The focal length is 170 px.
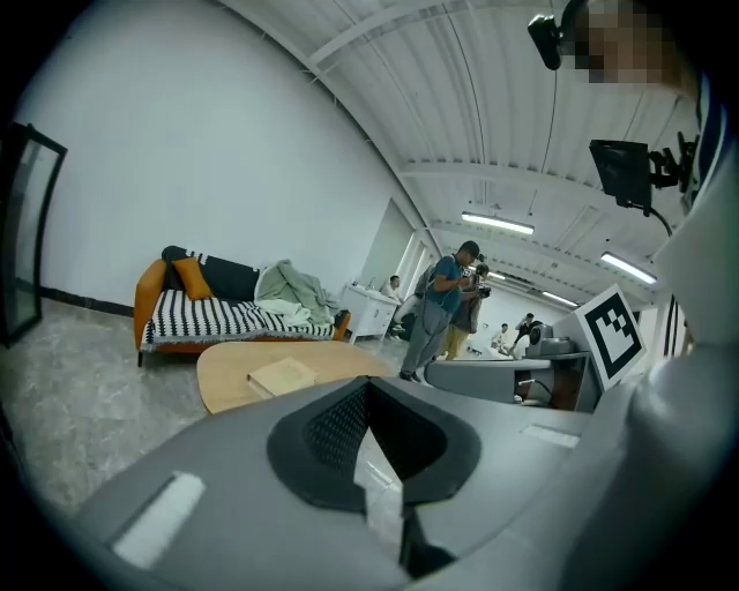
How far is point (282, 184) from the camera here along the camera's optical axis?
1.444 meters

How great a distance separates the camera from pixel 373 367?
3.268 feet

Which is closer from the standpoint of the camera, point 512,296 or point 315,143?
point 315,143

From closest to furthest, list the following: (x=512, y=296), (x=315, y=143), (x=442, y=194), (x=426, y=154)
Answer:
(x=315, y=143) < (x=426, y=154) < (x=442, y=194) < (x=512, y=296)

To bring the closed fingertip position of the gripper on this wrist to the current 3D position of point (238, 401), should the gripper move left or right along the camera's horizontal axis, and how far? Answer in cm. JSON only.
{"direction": "left", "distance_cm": 40.9}

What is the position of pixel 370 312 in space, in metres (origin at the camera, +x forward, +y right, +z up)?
(2.570, -0.025, -0.300)

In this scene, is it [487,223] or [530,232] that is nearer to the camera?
[530,232]

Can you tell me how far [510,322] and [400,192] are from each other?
15.699 feet

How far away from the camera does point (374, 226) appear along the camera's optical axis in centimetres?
286.4

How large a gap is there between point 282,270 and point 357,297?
3.959 feet

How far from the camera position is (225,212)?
1138 millimetres

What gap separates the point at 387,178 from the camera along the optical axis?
2.728 meters

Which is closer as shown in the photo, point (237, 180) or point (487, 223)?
point (237, 180)

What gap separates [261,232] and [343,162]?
53.83 inches

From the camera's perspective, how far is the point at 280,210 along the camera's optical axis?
5.016 ft

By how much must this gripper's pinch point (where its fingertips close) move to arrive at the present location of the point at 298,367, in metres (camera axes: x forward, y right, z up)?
(0.528, -0.302, -0.251)

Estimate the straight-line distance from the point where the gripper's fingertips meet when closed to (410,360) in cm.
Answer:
205.7

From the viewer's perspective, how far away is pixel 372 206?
263.9cm

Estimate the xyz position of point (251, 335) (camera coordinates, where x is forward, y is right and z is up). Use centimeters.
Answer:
(99.7, -79.2, -28.5)

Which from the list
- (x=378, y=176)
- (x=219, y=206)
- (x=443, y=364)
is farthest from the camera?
(x=378, y=176)

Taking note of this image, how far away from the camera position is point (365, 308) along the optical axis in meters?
2.445

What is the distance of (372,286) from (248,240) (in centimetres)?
221.8

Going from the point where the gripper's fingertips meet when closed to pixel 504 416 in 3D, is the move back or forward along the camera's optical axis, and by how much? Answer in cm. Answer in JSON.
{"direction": "back", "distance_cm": 6.1}

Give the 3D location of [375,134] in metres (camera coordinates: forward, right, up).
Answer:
(1.887, 0.055, 2.138)

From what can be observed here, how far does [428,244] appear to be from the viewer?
15.782 feet

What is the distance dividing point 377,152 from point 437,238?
3.176 m

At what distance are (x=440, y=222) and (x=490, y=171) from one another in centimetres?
245.6
